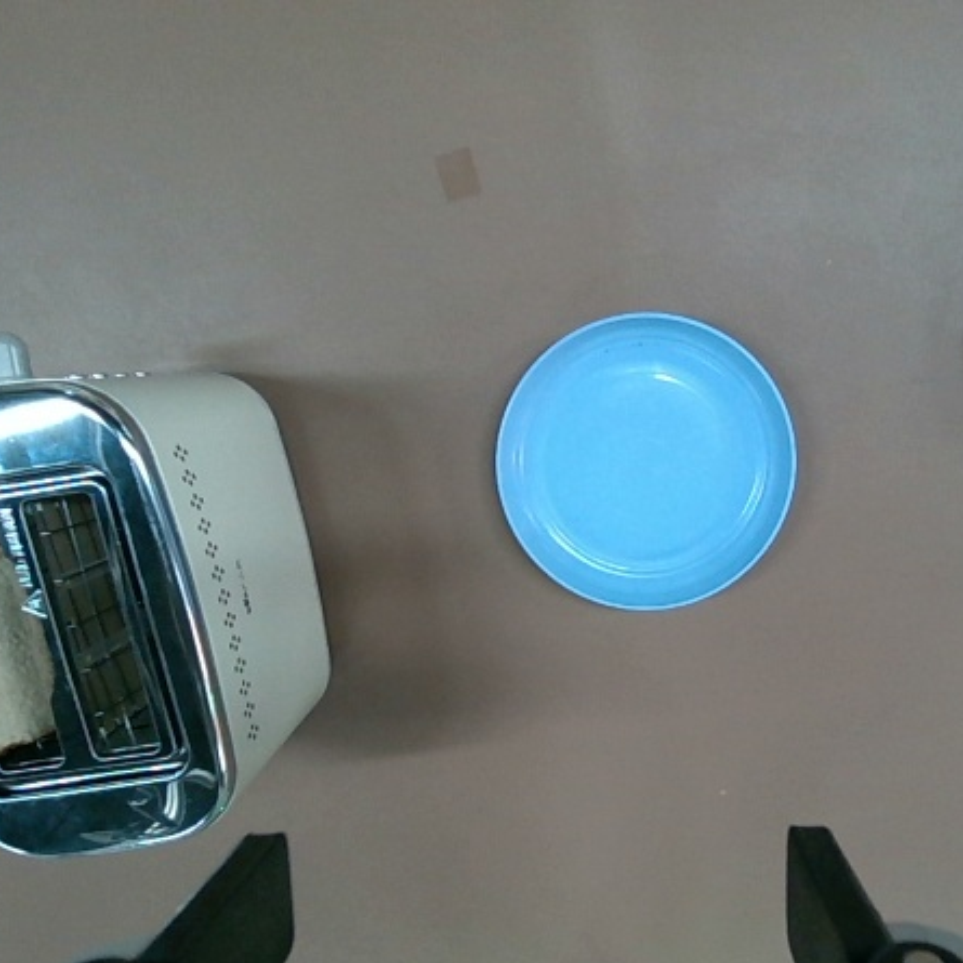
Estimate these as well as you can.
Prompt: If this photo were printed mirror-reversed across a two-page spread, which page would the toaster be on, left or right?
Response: right

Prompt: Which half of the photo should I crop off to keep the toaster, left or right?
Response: right

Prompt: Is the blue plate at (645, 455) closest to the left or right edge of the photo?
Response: right

